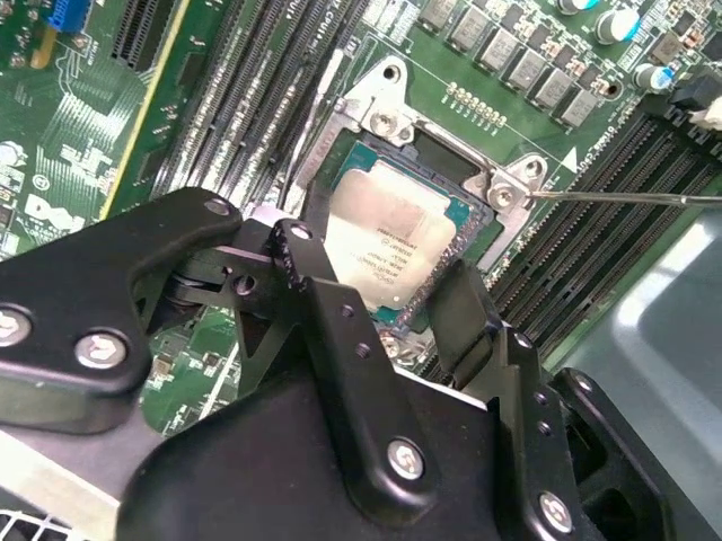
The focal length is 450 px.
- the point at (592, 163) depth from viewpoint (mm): 150
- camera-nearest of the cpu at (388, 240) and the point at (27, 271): point at (27, 271)
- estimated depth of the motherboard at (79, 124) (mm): 141
